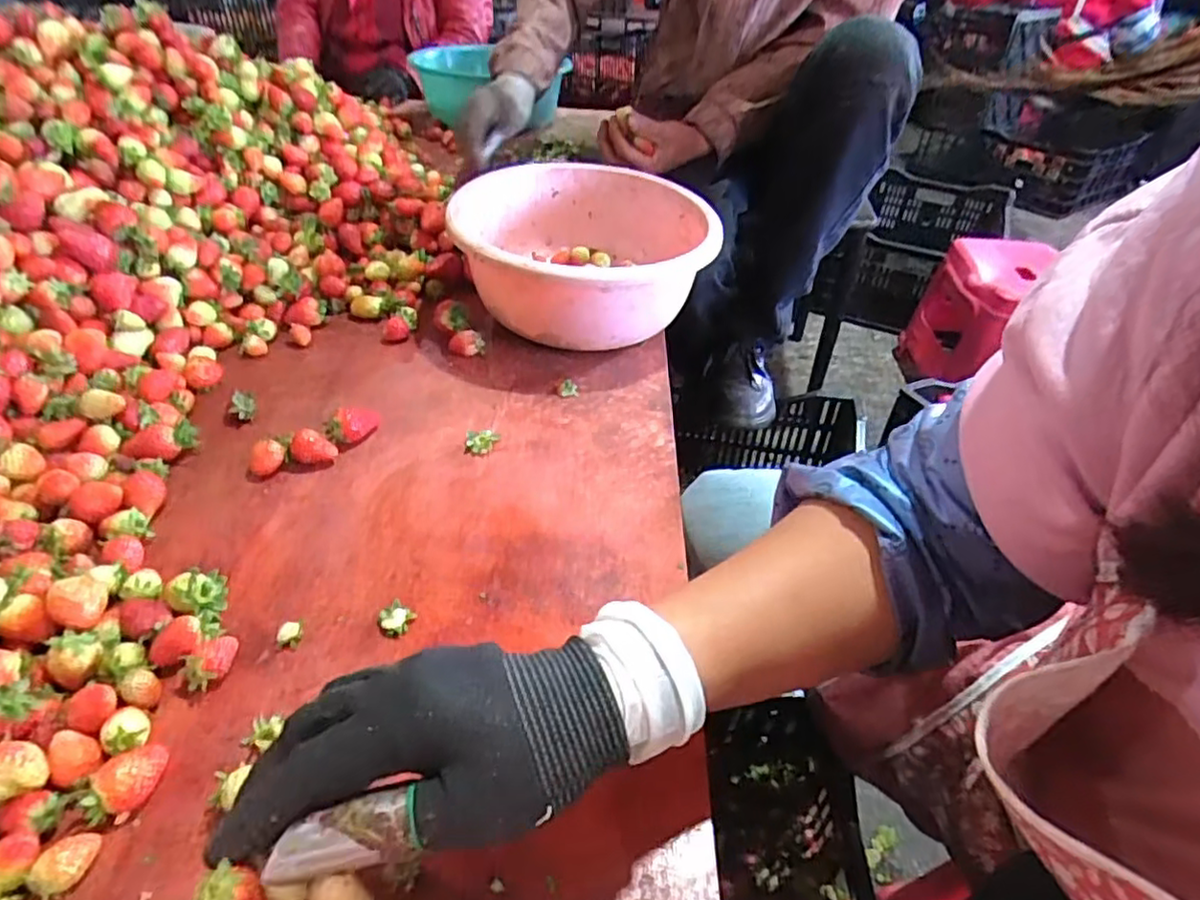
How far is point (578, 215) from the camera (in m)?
0.63
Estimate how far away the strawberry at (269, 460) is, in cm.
49.4
